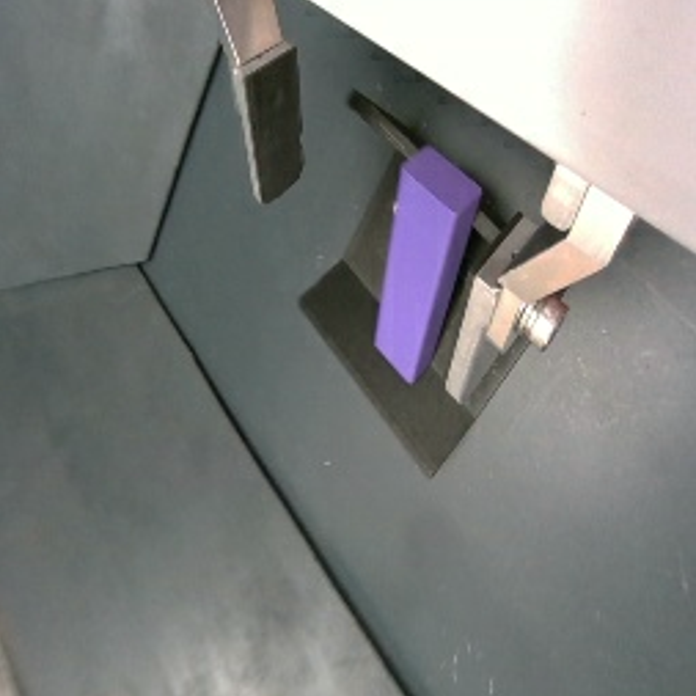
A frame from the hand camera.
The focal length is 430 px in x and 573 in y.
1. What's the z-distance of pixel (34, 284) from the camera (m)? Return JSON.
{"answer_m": 0.411}
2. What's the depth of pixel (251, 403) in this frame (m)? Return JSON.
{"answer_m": 0.364}
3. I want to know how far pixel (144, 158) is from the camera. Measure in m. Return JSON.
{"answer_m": 0.368}
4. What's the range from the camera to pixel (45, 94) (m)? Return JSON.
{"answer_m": 0.342}
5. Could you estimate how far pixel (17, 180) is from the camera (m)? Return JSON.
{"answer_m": 0.368}
